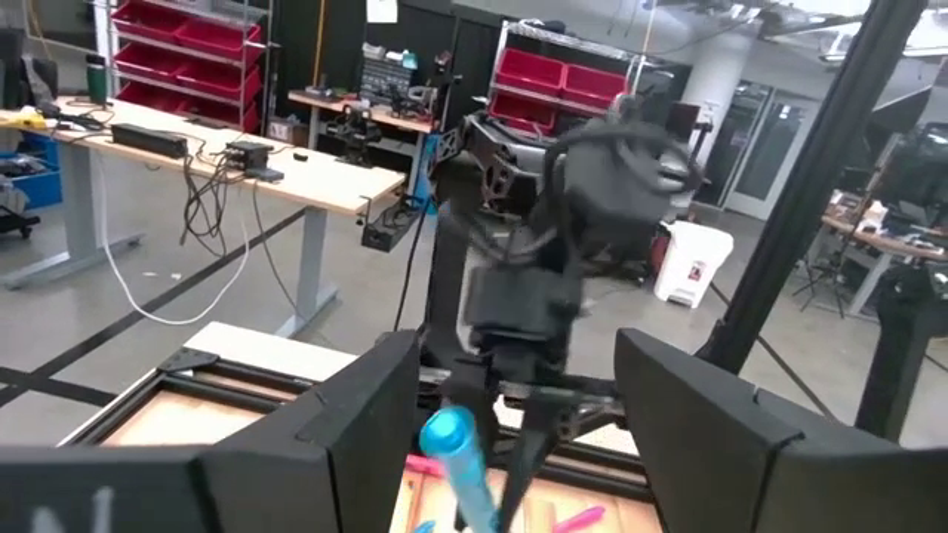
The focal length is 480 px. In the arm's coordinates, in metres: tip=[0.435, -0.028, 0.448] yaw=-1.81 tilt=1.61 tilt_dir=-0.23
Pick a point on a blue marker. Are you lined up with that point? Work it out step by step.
Blue marker: at (449, 431)
Going straight down, the gripper lands: below the image
Error right in the image ≈ -0.005 m
Error up in the image ≈ 0.061 m
Image right, in the arm's axes = (cos(yaw), sin(yaw)) = (cos(-1.81), sin(-1.81)) = (-0.237, -0.972)
Image up, in the arm's axes = (-sin(yaw), cos(yaw)) = (0.972, -0.237)
Move = error right × image right + error up × image up = -0.005 × (-0.237, -0.972) + 0.061 × (0.972, -0.237) = (0.060, -0.010) m
New position = tip + move = (0.435, -0.028) + (0.060, -0.010) = (0.495, -0.038) m
Distance to move = √(0.060² + (-0.010)²) = 0.061 m
Lined up (within 0.02 m)? 0.061 ≥ 0.02, so no
